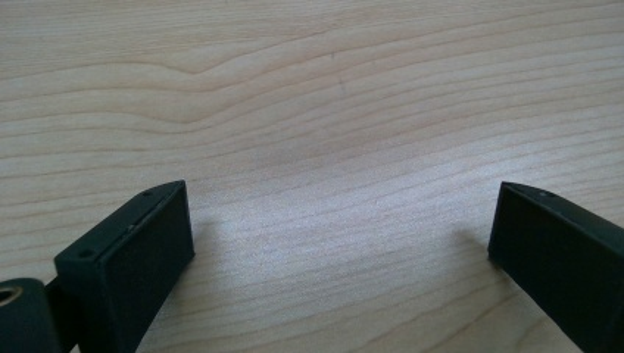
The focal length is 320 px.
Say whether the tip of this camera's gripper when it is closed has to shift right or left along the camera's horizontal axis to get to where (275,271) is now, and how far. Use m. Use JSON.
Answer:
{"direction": "left", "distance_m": 0.020}

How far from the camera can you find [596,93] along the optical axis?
0.409 feet

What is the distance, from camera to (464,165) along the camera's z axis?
4.37 inches

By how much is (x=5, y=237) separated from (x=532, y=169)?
0.573 ft

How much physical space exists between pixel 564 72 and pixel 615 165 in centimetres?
4.3

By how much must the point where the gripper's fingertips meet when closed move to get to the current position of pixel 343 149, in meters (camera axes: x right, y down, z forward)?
(0.002, -0.017, 0.000)

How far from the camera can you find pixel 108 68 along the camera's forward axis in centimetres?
13.0

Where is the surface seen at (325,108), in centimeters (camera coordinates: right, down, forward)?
(0.5, -2.6, 12.1)

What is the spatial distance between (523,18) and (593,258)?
12.9 cm

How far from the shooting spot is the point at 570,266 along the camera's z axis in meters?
0.065

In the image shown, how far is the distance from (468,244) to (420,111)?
0.052m

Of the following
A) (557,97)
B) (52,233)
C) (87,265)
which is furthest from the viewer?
(557,97)

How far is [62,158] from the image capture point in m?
0.112

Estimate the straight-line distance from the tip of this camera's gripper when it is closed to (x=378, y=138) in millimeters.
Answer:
26

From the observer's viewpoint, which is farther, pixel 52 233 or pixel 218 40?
pixel 218 40

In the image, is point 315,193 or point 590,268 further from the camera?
point 315,193

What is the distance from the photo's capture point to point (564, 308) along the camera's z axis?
0.219 feet

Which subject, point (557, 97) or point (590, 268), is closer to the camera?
point (590, 268)

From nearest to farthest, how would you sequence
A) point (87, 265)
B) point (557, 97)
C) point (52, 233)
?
point (87, 265)
point (52, 233)
point (557, 97)

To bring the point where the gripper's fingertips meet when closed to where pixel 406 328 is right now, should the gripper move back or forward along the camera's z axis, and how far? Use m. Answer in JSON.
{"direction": "back", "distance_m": 0.024}

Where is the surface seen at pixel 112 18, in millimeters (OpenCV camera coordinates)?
(-90, -72, 144)

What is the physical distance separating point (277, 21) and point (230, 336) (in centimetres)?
12.7

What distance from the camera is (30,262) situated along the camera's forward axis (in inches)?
3.80

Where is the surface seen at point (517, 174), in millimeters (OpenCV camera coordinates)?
(71, -1, 110)

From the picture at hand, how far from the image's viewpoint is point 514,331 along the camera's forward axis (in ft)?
0.292

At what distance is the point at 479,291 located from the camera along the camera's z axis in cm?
9.3
